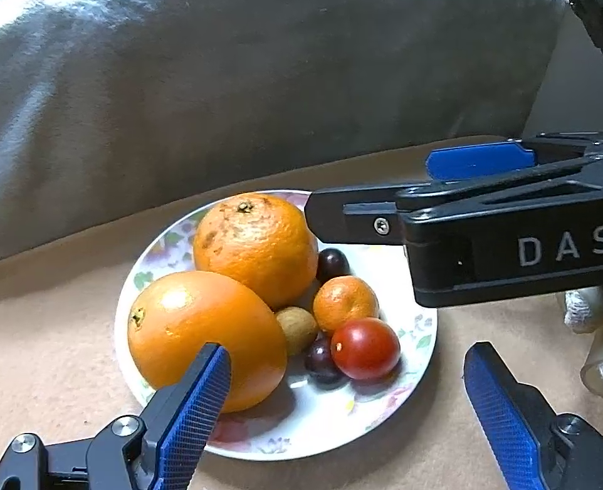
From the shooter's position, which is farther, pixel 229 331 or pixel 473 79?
pixel 473 79

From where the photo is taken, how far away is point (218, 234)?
20.2cm

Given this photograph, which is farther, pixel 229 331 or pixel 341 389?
pixel 341 389

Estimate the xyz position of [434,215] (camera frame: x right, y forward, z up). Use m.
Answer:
(0.025, 0.069, 0.006)

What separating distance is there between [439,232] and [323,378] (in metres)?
0.14

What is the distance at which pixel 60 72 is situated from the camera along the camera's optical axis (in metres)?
0.18

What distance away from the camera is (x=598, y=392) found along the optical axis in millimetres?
114

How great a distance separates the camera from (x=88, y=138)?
0.698 ft

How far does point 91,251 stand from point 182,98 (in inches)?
5.14

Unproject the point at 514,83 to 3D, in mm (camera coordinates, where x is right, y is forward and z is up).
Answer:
(209, 318, 165)

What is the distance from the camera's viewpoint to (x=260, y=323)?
0.527 feet

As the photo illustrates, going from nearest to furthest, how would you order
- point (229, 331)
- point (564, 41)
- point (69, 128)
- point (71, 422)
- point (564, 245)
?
point (564, 245) → point (229, 331) → point (71, 422) → point (69, 128) → point (564, 41)

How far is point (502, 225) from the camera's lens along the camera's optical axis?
64mm

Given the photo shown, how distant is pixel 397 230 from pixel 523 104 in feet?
1.15

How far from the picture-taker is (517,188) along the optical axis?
74 millimetres

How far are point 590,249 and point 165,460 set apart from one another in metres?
0.10

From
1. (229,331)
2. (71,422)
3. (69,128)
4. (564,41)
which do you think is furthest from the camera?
(564,41)

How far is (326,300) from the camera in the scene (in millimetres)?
201

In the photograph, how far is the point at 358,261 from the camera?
24.1 cm

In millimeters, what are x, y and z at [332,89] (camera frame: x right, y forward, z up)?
(21, 270, 116)

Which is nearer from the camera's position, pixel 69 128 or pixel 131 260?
pixel 69 128

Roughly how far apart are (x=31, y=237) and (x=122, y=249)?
0.08m

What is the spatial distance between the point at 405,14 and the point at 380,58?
41 millimetres
